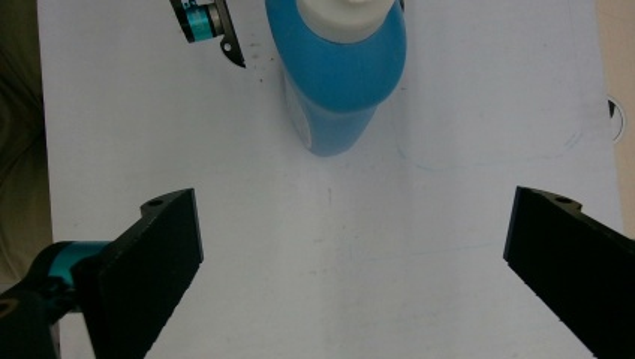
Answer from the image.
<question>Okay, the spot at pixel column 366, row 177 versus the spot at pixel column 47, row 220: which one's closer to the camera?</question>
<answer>the spot at pixel column 366, row 177</answer>
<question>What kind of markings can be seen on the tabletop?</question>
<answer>Faint lines and small dark specks</answer>
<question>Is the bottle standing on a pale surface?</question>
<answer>Yes, it is.</answer>
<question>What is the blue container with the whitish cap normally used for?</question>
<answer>It is normally used for holding liquid.</answer>
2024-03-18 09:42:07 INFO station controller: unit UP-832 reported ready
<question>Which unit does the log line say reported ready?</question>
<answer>The log line says unit UP-832 reported ready.</answer>
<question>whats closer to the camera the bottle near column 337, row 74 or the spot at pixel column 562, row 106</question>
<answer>the bottle near column 337, row 74</answer>
